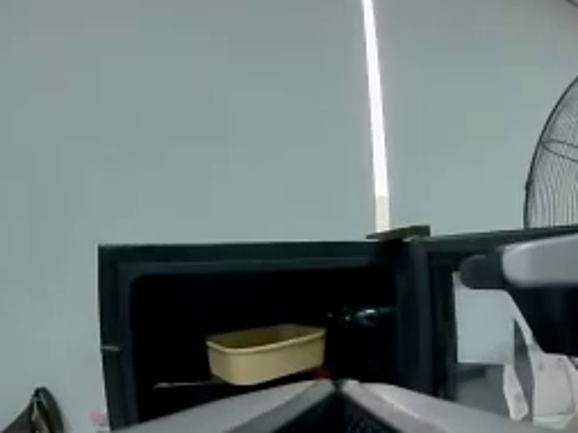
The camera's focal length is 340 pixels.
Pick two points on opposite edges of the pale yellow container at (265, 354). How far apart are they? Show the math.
True size ≈ 15.0 cm
Edge pixels: (211, 364), (323, 345)
Size in the image = sqrt((323 - 211)^2 + (364 - 345)^2) = 114 px
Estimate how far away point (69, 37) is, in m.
0.827
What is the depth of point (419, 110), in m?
1.184
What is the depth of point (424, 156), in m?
1.170
